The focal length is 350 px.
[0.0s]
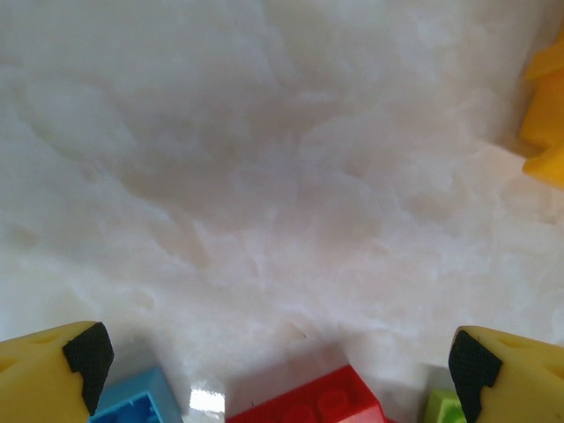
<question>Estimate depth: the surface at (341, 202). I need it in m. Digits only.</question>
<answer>0.161</answer>
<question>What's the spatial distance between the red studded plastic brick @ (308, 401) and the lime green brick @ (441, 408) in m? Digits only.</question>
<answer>0.065</answer>
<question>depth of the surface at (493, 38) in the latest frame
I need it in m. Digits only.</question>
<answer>0.169</answer>
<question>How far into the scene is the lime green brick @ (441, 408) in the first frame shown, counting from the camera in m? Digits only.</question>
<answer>0.162</answer>
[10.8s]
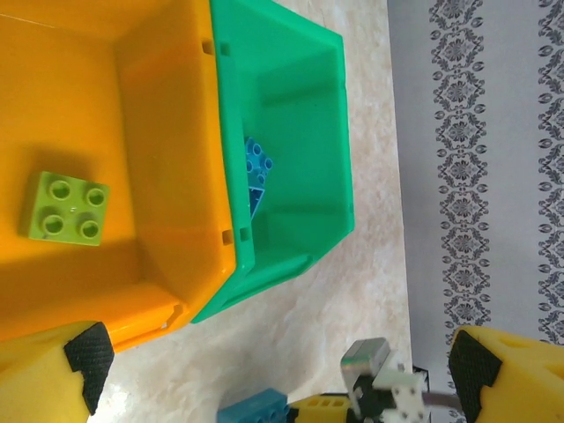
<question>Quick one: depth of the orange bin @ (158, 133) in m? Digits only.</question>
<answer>0.181</answer>
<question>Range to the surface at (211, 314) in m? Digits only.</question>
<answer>0.213</answer>
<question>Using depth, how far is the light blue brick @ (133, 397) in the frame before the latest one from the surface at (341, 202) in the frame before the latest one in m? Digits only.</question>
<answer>0.116</answer>
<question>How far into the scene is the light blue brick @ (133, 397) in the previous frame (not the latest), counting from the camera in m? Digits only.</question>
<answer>0.129</answer>
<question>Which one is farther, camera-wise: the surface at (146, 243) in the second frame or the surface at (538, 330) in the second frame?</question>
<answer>surface at (538, 330) in the second frame</answer>
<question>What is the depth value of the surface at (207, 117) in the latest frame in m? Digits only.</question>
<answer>0.158</answer>
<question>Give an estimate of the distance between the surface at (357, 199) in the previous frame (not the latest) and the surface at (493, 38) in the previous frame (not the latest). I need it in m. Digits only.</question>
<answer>0.107</answer>
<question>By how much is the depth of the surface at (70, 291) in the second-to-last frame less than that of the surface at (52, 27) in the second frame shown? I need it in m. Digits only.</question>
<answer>0.030</answer>
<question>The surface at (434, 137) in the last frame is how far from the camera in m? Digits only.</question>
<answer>0.553</answer>
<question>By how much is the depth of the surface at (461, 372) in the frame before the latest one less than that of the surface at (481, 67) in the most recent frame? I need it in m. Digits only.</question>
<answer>0.404</answer>
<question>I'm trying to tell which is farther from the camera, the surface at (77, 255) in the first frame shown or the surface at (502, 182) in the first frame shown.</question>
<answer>surface at (502, 182) in the first frame shown</answer>
